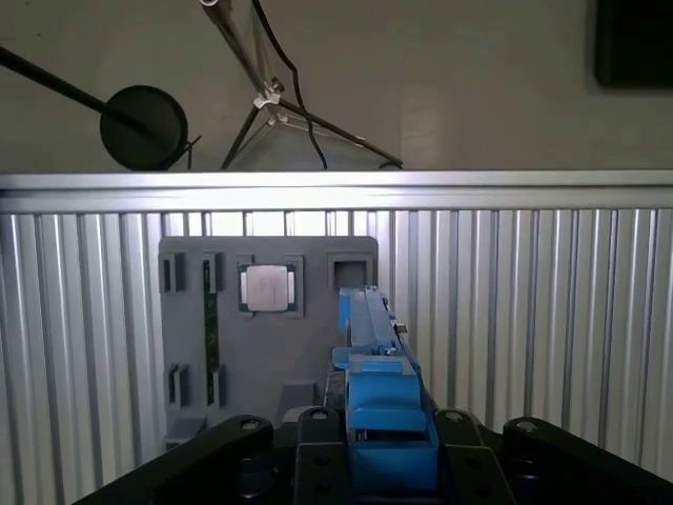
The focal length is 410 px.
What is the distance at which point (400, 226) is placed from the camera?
1.303 feet

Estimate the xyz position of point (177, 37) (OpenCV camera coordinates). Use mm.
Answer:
(-457, -616, 1154)

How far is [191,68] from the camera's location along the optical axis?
1.16m

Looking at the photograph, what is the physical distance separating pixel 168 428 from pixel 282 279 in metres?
0.19

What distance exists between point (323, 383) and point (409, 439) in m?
0.32

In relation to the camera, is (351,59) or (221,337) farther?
(351,59)

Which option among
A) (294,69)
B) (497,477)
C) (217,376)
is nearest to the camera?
(497,477)

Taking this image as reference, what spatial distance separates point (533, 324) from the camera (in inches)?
16.22

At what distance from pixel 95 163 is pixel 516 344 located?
123.6cm

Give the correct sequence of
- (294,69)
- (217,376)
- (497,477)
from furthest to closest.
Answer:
(294,69) → (217,376) → (497,477)

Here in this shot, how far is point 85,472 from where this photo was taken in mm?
410

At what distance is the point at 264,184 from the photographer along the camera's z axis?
38.9 cm

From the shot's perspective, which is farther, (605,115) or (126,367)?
(605,115)

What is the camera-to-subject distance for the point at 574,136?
3.974 feet

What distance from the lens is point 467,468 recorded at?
3.17 inches

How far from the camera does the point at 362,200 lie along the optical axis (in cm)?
39.3

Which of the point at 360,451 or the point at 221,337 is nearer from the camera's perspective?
the point at 360,451

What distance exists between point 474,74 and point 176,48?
2.817 feet

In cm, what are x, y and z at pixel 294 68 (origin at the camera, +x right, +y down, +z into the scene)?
(-12.4, -52.8, 116.2)

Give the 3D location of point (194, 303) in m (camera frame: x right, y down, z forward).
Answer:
(-0.137, 0.046, 0.389)

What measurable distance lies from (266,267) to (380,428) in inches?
11.42

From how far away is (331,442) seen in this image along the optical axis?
0.290ft

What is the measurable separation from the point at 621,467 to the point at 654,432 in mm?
457
